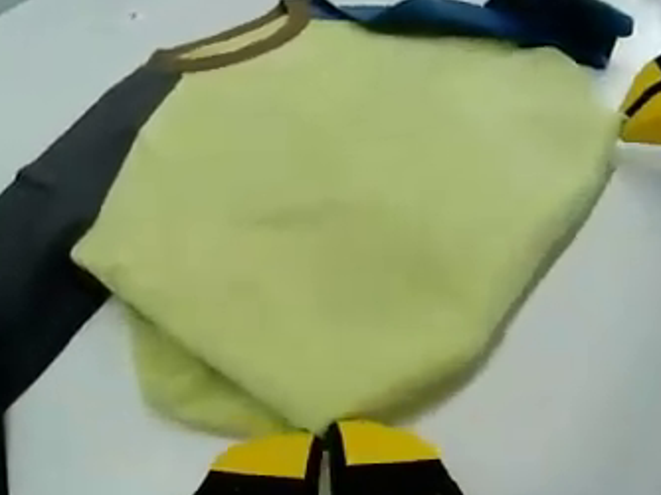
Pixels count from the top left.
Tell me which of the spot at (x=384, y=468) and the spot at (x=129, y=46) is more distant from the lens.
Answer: The spot at (x=129, y=46).
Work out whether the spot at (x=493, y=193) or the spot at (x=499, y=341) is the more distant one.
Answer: The spot at (x=493, y=193).
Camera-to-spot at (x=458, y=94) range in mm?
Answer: 232 mm.
